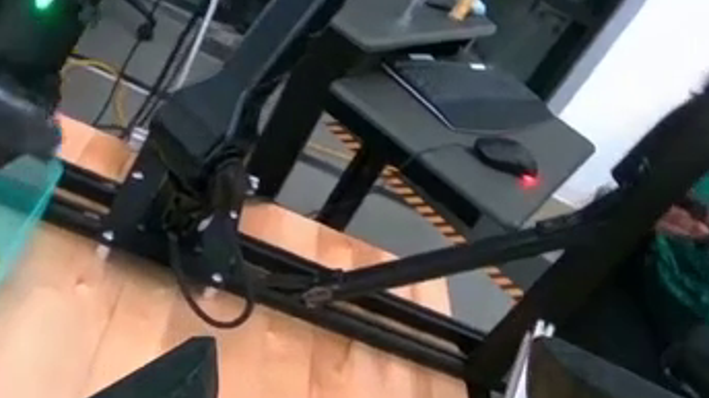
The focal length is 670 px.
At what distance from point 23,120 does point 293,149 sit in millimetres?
763

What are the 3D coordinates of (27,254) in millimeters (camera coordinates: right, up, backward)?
(-283, -48, -559)

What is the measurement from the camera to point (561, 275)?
647 millimetres

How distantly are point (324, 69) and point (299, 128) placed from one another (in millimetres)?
101

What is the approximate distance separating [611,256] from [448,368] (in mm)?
209

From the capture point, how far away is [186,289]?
60.7cm

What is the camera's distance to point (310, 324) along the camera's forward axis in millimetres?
667

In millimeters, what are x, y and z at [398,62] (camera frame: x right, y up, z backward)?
(72, 227, -1152)

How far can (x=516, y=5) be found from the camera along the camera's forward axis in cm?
339.2

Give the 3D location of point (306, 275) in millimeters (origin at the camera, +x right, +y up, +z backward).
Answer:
(-51, -80, -688)

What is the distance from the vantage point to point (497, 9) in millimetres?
3420

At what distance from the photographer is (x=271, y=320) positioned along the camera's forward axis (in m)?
0.645

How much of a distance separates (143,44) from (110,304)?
233.1cm

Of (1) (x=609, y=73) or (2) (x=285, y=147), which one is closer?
(2) (x=285, y=147)

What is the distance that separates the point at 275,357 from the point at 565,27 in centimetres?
310.9

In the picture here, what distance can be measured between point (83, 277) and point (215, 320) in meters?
0.122

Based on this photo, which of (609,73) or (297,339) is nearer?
(297,339)

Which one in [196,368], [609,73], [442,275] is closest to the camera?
[196,368]

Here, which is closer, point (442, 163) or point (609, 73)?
point (442, 163)

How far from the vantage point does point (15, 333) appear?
1.618ft

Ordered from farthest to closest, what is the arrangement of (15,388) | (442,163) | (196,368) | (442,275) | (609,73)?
1. (609,73)
2. (442,163)
3. (442,275)
4. (15,388)
5. (196,368)

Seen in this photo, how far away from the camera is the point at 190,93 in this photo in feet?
1.883

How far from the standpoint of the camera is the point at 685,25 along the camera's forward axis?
9.656 feet
